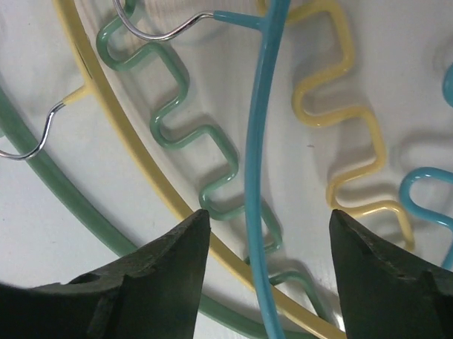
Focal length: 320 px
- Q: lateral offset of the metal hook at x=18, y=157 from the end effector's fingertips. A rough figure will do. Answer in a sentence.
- The side offset from the fingertips to the metal hook at x=18, y=157 works out to 14 cm to the left.
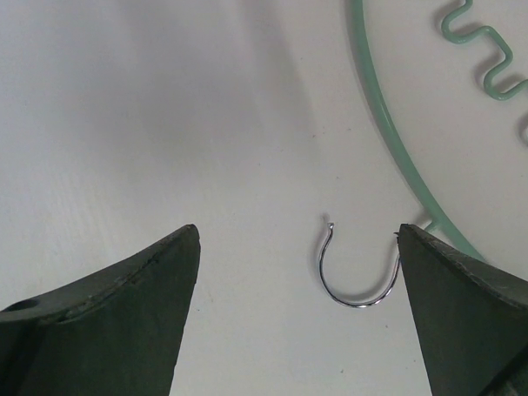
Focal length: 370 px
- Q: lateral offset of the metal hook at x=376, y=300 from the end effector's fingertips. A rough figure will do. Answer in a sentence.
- The side offset from the fingertips to the metal hook at x=376, y=300 works out to 5 cm to the right.
